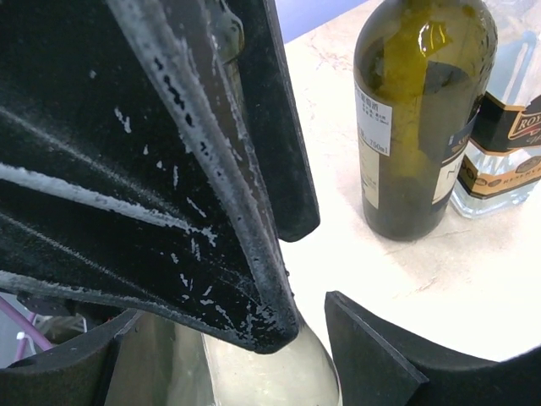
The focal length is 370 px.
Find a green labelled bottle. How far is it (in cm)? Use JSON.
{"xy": [424, 52], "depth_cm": 18.3}
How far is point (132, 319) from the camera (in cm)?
10.4
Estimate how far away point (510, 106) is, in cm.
21.5
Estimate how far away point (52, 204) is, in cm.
6.1
